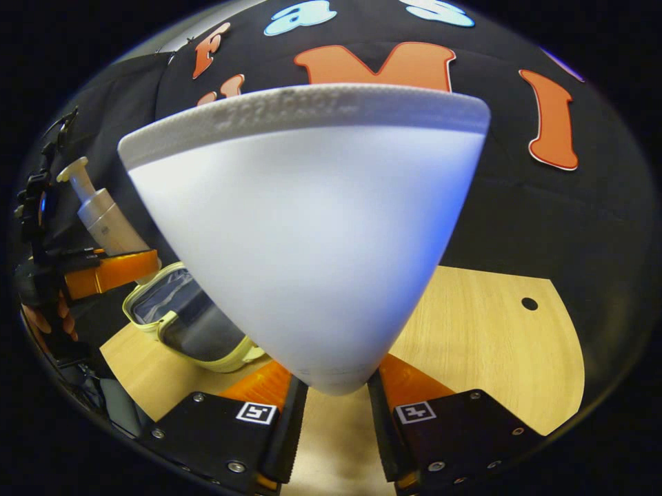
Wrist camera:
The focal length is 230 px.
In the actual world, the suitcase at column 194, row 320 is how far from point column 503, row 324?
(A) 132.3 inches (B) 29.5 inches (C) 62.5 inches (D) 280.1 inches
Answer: B
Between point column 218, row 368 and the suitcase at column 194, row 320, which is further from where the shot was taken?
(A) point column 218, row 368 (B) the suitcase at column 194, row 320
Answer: B
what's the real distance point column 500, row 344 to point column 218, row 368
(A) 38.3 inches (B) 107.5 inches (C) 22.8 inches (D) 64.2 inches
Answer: C
